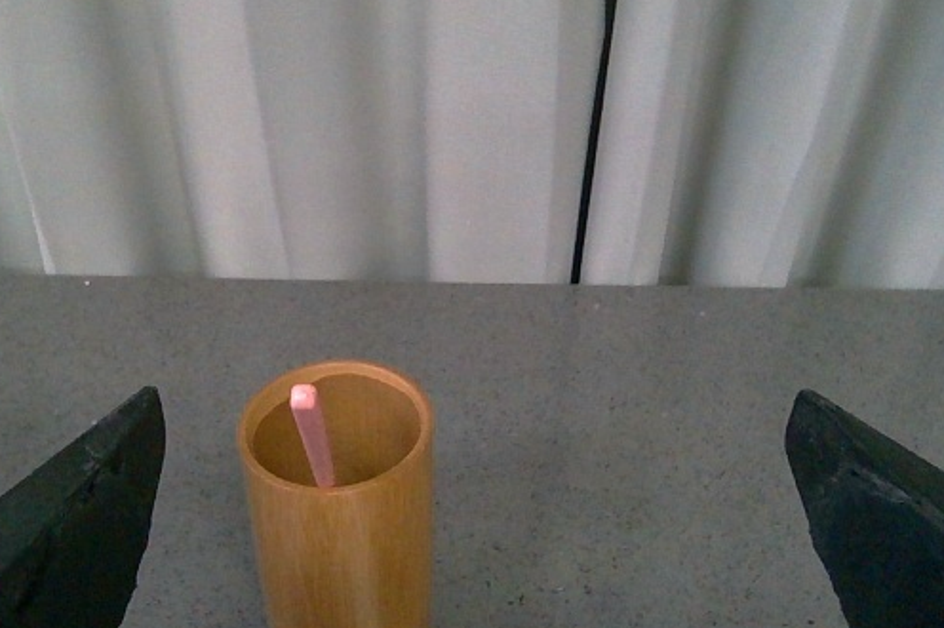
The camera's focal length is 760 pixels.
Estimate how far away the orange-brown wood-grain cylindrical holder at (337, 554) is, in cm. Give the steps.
Physical size: about 7.6 cm
Opposite edges: (252, 523), (432, 523)
Size in pixels = 432 - 252 = 180 px
Depth = focal length * physical size / size in pixels = 760 * 7.6 / 180 = 32.1 cm
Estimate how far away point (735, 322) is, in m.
0.588
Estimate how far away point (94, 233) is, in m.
0.642
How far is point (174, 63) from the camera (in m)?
0.571
